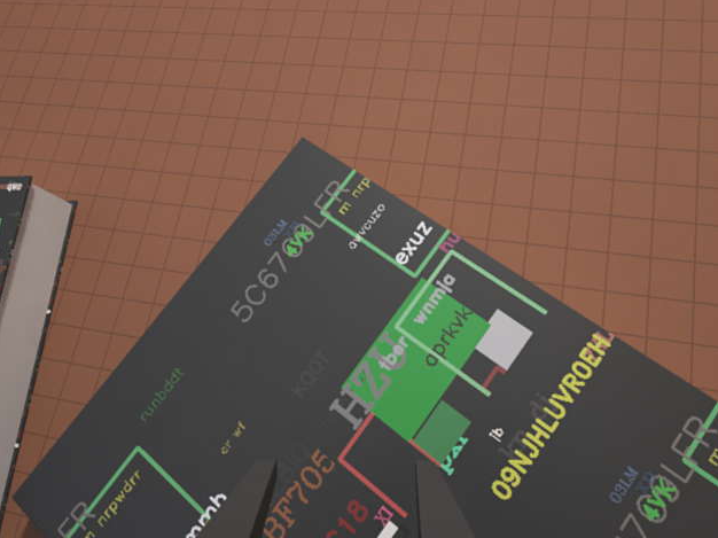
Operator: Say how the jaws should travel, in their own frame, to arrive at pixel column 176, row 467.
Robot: Left by 6.0 cm, down by 3.4 cm, forward by 4.1 cm.
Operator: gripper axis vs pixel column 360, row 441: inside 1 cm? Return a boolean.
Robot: False
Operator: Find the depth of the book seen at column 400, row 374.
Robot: ~17.4 cm.
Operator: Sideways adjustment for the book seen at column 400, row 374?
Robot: Right by 1.4 cm.
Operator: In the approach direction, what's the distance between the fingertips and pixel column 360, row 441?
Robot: ~3.8 cm.
